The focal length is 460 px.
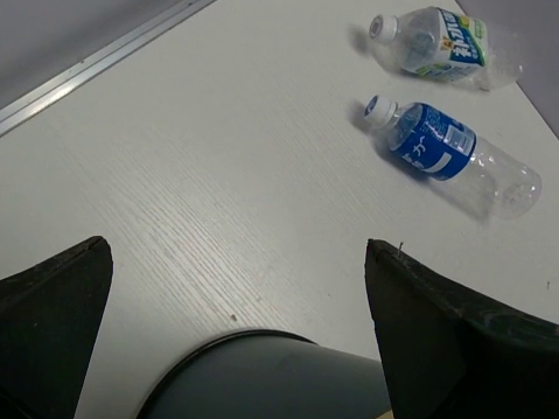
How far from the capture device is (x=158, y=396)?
36.9 centimetres

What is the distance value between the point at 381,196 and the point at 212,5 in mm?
271

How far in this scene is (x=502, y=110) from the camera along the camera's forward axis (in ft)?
1.987

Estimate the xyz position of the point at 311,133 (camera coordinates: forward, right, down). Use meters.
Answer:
(0.487, 0.033, -0.081)

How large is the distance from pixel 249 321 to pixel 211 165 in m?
0.152

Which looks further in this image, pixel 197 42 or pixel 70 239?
pixel 197 42

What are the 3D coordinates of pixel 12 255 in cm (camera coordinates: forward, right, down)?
(35.8, -21.6, 3.7)

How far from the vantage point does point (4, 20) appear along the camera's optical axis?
0.311 meters

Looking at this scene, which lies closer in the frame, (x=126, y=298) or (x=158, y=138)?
(x=126, y=298)

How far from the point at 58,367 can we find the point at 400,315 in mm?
84

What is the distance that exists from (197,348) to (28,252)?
0.529 feet

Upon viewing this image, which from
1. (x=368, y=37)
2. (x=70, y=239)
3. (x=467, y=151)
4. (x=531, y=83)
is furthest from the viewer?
(x=531, y=83)

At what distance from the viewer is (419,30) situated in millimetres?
498

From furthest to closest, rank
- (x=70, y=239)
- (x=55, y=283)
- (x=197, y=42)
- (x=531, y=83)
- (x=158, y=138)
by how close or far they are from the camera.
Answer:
(x=531, y=83)
(x=197, y=42)
(x=158, y=138)
(x=70, y=239)
(x=55, y=283)

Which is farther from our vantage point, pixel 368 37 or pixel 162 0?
pixel 368 37

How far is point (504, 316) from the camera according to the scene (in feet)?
0.284

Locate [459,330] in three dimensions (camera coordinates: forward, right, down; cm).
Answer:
(8.3, 3.2, 2.1)

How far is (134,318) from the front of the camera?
0.387 meters

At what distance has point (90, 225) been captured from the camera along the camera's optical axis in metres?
0.386

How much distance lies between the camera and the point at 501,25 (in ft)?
1.930

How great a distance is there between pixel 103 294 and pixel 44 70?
34.9 cm

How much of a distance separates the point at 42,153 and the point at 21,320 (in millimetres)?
333

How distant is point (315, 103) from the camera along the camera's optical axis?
49.6 cm
